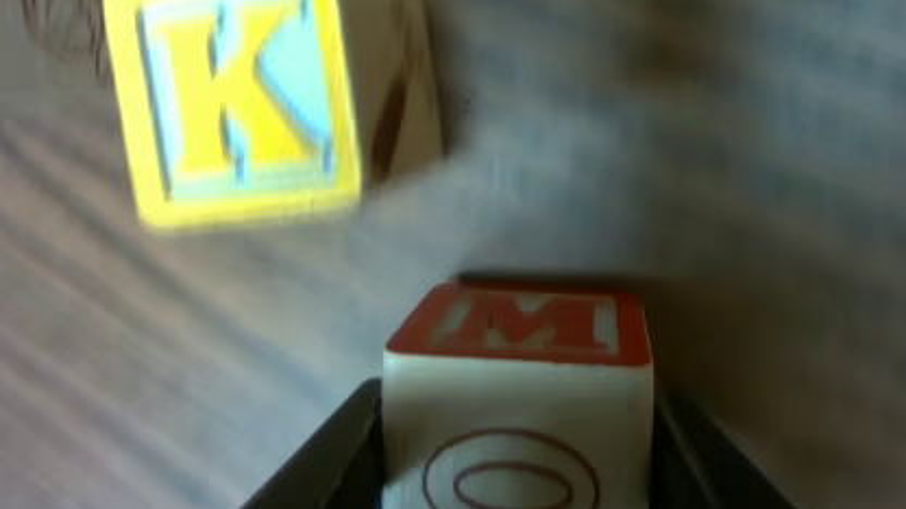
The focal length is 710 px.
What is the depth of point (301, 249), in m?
0.113
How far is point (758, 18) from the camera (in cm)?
9.5
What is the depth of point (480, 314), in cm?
9.3
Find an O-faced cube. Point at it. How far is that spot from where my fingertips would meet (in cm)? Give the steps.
Where the fingertips would meet: pixel (514, 419), depth ≈ 9.5 cm
O-faced cube: pixel (515, 366), depth ≈ 7.7 cm
Ahead = object depth - fingertip depth = 7.7 - 9.5 = -1.8 cm
Right of the fingertips ≈ 0.0 cm
Down from the fingertips ≈ -1.2 cm
Straight-line distance = sqrt(ahead^2 + right^2 + down^2) = sqrt((-1.8)^2 + 0.0^2 + (-1.2)^2) = 2.2 cm
